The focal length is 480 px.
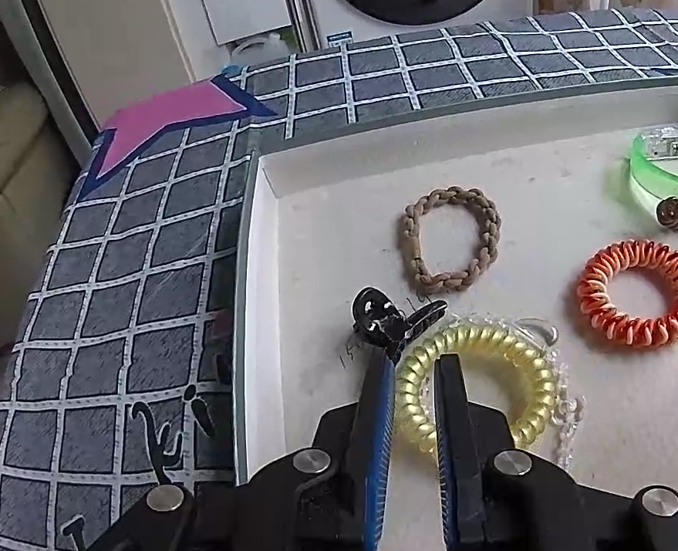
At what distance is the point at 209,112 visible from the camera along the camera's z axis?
35.3cm

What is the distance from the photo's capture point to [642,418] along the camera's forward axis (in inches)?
5.60

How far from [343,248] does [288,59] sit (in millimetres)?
225

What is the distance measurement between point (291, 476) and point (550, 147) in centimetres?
23.0

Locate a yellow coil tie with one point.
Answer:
[488,383]

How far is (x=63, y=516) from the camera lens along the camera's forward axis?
0.176m

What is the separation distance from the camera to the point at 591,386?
6.15 inches

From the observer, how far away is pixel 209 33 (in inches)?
42.79

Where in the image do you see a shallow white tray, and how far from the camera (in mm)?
(318, 260), 227 mm

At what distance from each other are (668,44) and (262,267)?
0.371 m

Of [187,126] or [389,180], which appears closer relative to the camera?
[389,180]

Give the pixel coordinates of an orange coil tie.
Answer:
[639, 291]

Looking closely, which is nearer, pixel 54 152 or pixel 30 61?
pixel 30 61

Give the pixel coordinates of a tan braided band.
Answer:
[450,237]

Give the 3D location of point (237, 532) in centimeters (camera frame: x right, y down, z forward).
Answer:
(-1.7, 4.0, 6.7)

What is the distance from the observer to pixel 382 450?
0.089 m

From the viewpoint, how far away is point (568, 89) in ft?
0.732

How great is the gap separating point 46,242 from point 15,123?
25.4cm

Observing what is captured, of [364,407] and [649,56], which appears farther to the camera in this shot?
[649,56]

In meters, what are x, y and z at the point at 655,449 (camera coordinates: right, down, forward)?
(0.109, 0.065, 0.134)

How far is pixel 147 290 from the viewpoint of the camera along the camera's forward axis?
0.248 metres
